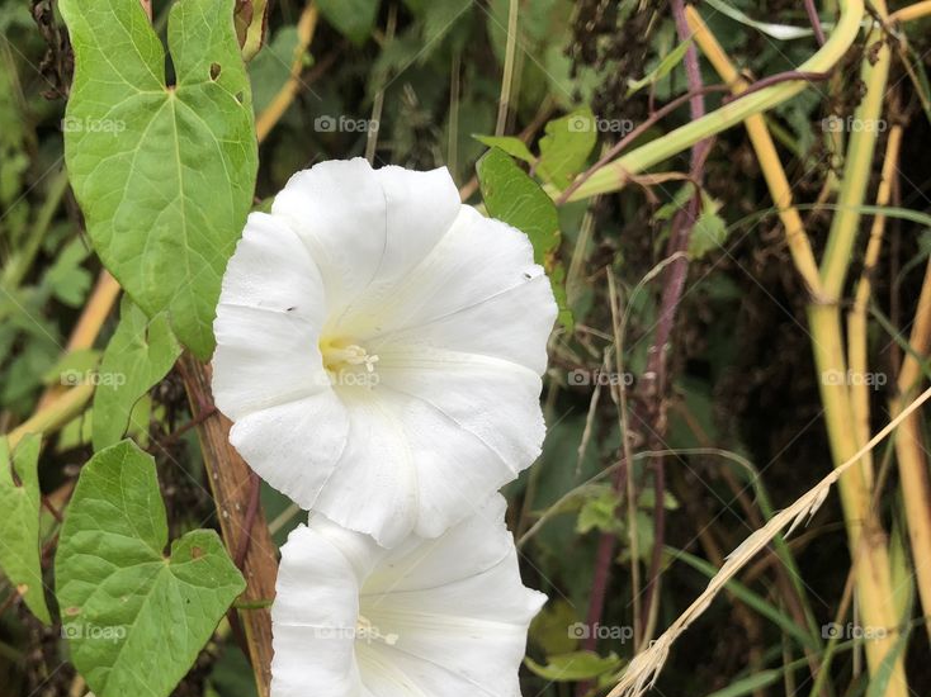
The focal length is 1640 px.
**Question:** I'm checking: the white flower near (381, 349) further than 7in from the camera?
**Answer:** Yes

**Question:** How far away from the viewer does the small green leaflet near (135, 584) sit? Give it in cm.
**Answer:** Roughly 28.7cm from the viewpoint.

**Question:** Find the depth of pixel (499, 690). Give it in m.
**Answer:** That's 0.286m.

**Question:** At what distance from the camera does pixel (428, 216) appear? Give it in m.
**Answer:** 0.278m.

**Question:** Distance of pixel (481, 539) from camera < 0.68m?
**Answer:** Yes

